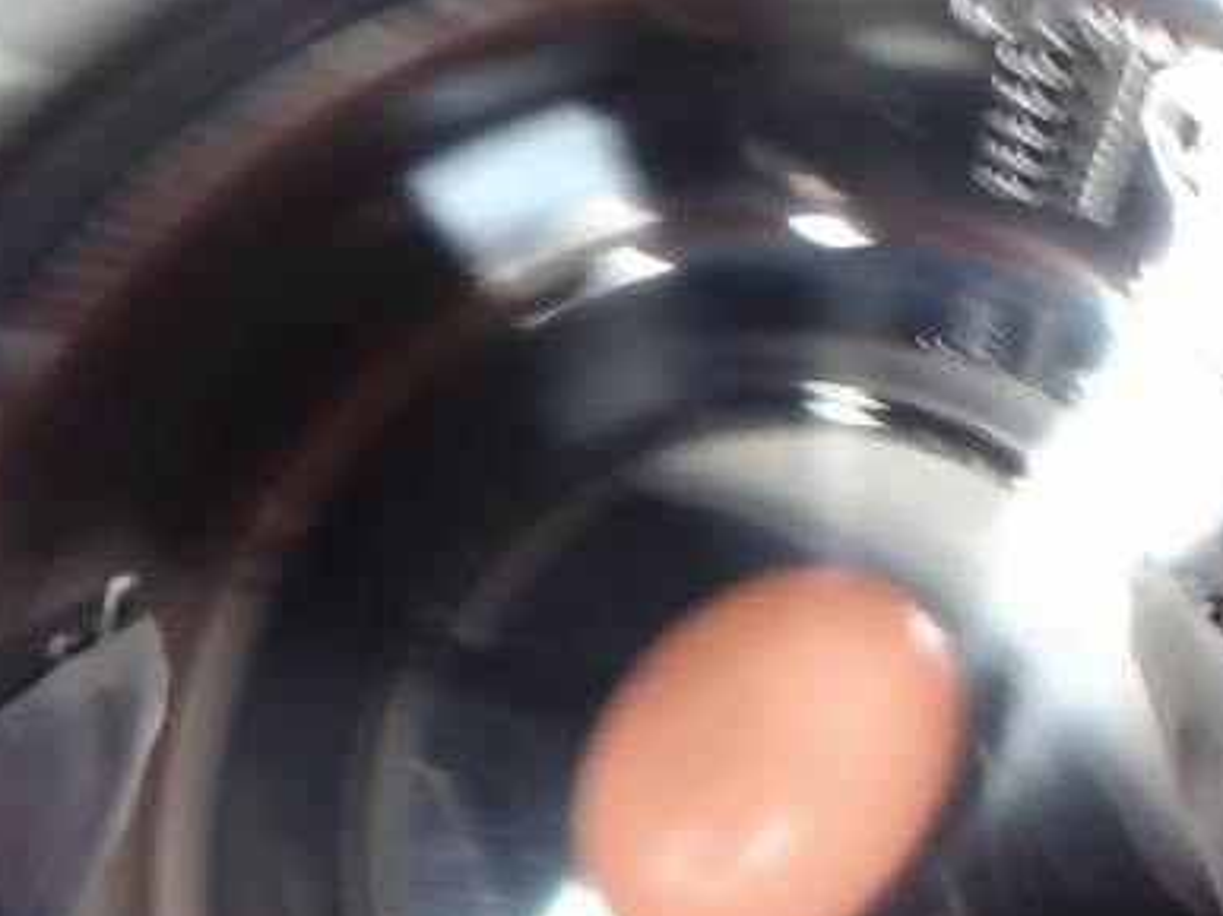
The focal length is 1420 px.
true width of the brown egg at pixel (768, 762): 2 in
